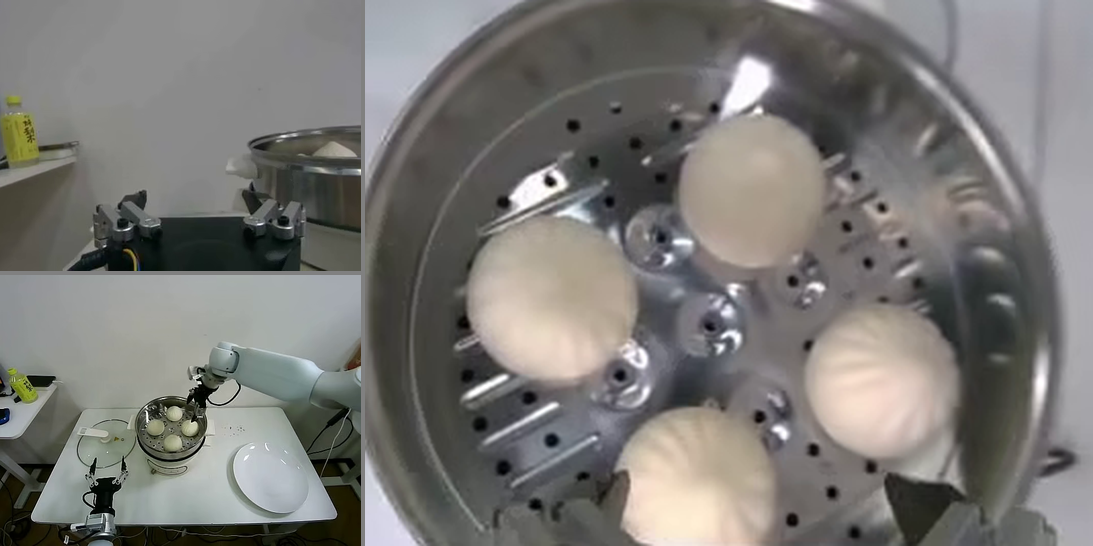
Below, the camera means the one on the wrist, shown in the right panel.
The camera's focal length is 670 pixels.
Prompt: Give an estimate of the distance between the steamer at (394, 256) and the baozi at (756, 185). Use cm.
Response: 16.0 cm

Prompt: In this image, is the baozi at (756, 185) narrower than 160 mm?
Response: yes

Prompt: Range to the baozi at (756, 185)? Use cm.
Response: 31.3 cm

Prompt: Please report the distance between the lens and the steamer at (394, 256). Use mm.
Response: 274 mm

